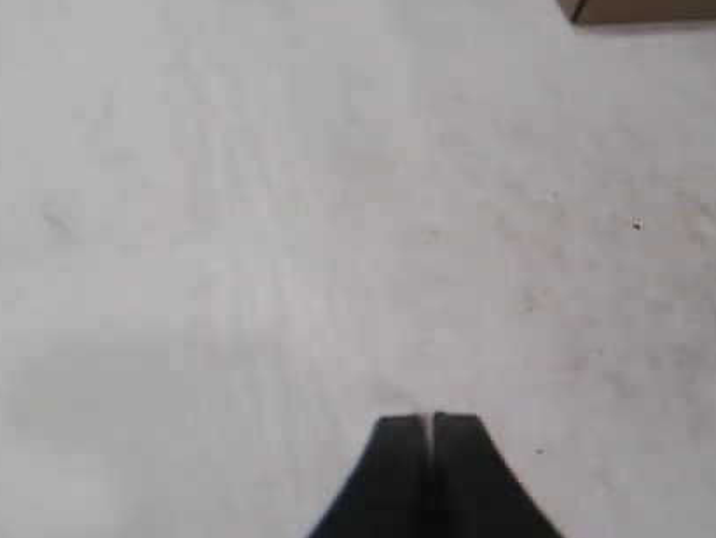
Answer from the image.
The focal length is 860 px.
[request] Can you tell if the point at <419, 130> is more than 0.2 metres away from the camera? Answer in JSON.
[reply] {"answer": true}
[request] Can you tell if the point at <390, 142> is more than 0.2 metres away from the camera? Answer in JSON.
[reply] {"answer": true}
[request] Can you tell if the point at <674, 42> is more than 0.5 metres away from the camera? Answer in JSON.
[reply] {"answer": false}
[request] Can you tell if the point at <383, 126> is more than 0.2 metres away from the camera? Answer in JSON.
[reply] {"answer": true}
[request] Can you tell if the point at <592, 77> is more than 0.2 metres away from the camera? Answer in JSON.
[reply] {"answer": true}
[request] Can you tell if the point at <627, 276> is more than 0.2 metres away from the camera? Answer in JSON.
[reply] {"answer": true}
